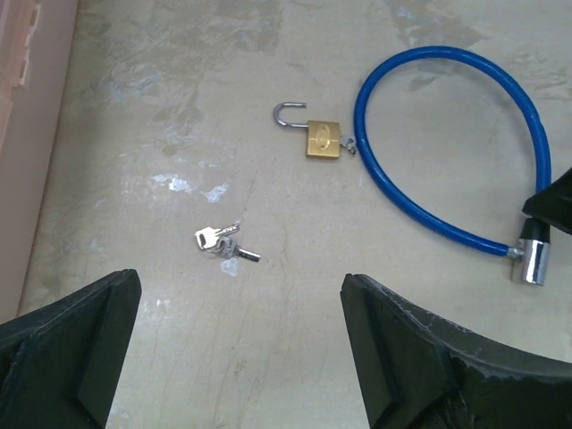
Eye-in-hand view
<question>My fingers vs the keys near (214,241): how far apart, left to right? No need to be exact.</question>
<answer>left 0.03 m</answer>
<question>How far does the arm still need to advance before the fingertips are even with the keys near (214,241)? No need to be exact.</question>
<answer>approximately 0.14 m</answer>
<question>Check whether the brass padlock near (323,140) lies right of the TCP. Reply YES or NO.</question>
<answer>YES</answer>
<question>Along the approach vector, what's the offset from the TCP to the brass padlock near (323,140)? No need to be exact.</question>
<answer>approximately 0.22 m</answer>
